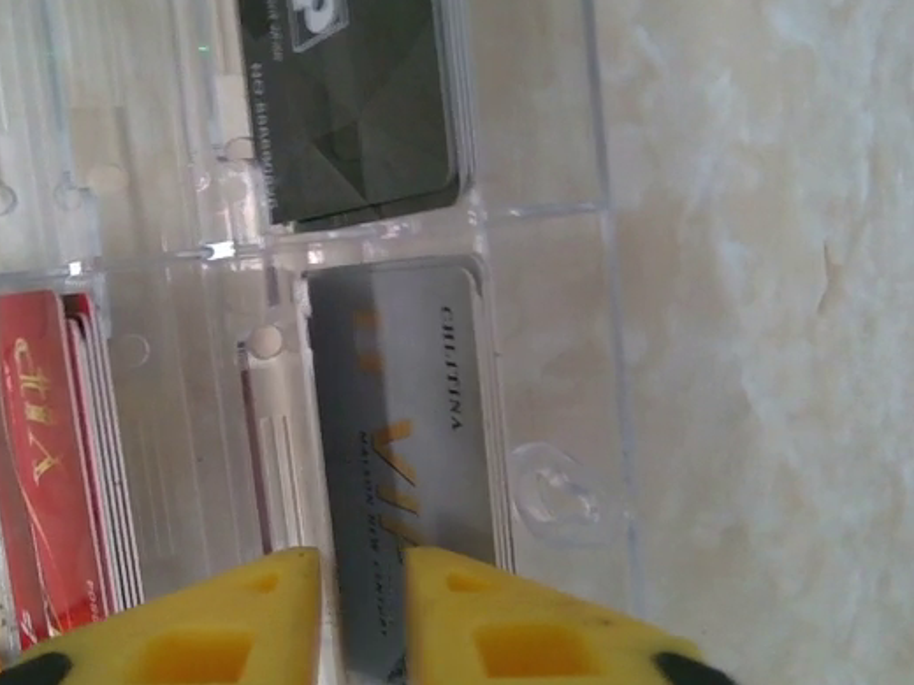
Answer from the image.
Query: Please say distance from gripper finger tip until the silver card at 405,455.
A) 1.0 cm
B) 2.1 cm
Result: B) 2.1 cm
